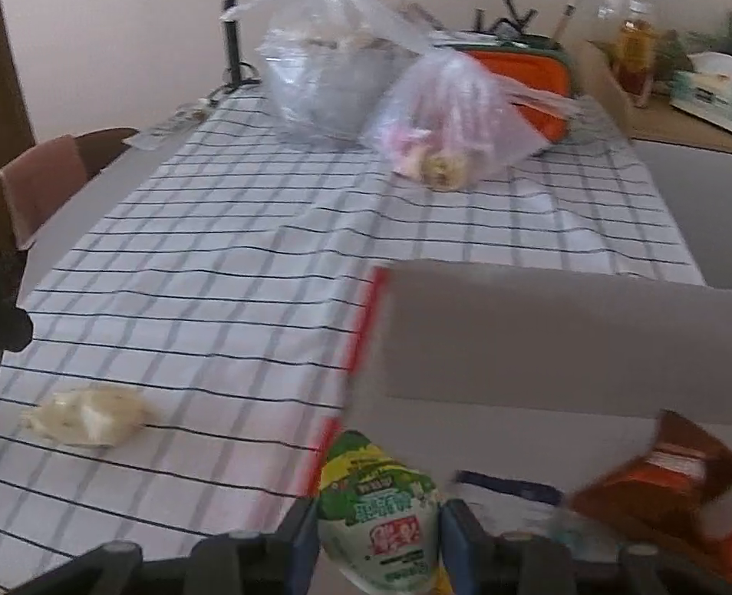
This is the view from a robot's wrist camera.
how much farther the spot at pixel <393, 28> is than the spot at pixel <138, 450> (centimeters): 22
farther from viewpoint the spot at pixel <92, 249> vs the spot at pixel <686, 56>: spot at pixel <686, 56>
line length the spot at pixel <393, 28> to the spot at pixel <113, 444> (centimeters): 50
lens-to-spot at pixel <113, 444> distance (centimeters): 37
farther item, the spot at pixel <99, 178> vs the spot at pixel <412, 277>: spot at pixel <99, 178>
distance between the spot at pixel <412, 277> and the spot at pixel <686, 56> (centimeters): 84
